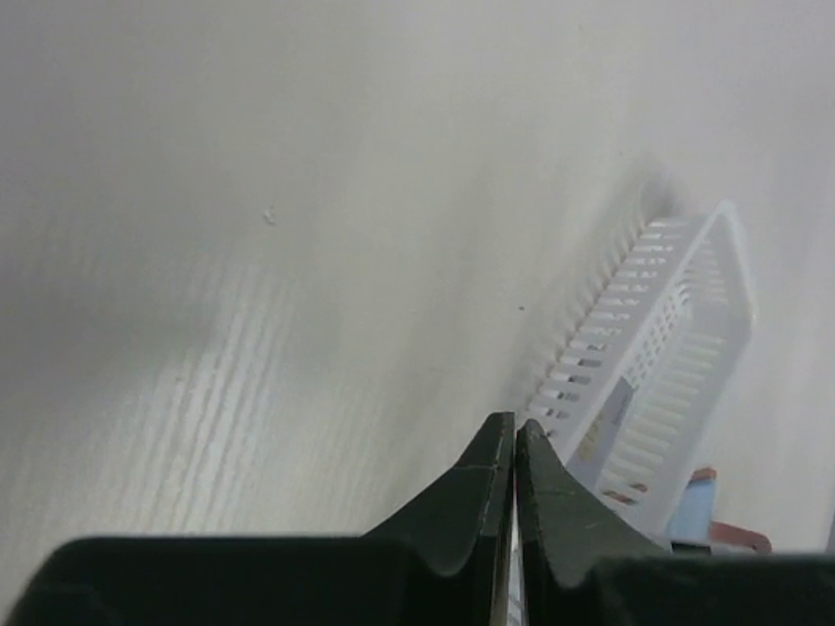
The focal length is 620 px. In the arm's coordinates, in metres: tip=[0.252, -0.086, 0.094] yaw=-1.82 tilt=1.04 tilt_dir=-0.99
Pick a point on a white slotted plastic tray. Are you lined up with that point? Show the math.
White slotted plastic tray: at (686, 346)
Going straight down, the gripper lands at: (328, 385)
Gap right in the image ≈ 0.240 m
Gap up in the image ≈ -0.018 m, ignoring height (the point only appears above the landing spot because of the viewpoint)
Image right, in the arm's axes = (cos(yaw), sin(yaw)) = (cos(-1.82), sin(-1.82)) = (-0.247, -0.969)
Image up, in the arm's axes = (-sin(yaw), cos(yaw)) = (0.969, -0.247)
Move = gap right · image right + gap up · image up = 0.240 · (-0.247, -0.969) + (-0.018) · (0.969, -0.247) = (-0.077, -0.228) m
Goal = tip + move = (0.252, -0.086) + (-0.077, -0.228) = (0.175, -0.314) m
Distance to move = √((-0.077)² + (-0.228)²) = 0.241 m
Lined up (within 0.02 m)? 0.241 ≥ 0.02, so no
